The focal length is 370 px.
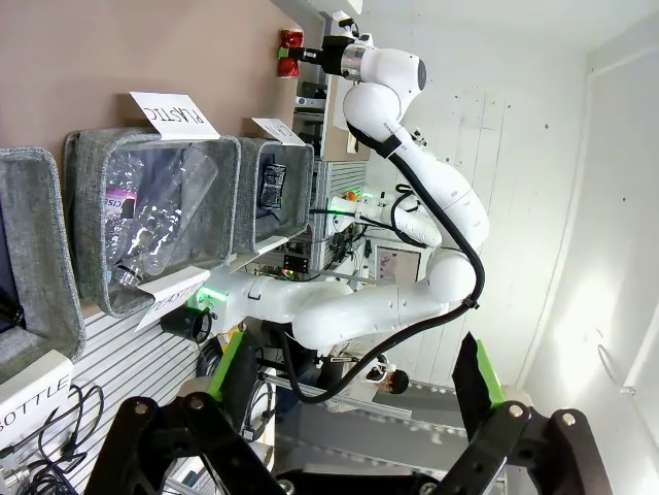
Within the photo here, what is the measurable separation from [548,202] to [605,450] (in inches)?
71.73

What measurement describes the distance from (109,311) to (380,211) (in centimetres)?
205.3

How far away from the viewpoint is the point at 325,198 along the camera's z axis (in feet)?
6.073

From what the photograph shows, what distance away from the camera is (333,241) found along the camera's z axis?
2.187 metres

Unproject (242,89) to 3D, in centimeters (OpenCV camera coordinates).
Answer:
(-20.7, -38.6, 73.4)

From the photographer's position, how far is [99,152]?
336 millimetres

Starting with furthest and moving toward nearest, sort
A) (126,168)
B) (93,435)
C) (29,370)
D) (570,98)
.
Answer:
(570,98) > (93,435) > (126,168) > (29,370)

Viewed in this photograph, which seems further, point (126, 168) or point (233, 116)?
point (233, 116)

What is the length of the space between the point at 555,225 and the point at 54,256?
3.002m

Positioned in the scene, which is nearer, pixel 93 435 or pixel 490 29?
pixel 93 435

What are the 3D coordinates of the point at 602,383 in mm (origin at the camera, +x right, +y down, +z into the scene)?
(1641, 722, 1806)

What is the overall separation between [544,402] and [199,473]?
8.944ft

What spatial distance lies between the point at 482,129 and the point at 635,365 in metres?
1.945

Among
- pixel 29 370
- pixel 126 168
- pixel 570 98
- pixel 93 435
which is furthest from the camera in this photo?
pixel 570 98

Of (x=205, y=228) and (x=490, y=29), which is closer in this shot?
(x=205, y=228)

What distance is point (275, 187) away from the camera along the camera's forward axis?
87.8 centimetres

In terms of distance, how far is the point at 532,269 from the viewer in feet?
8.817

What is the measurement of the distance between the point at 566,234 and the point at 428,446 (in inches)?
85.91

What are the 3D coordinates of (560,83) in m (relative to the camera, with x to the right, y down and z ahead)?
(1.684, -1.376, 2.211)

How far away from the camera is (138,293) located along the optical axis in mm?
461

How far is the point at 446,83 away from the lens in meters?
2.516

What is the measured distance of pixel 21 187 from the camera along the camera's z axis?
0.953 feet

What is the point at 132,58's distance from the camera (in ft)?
1.431
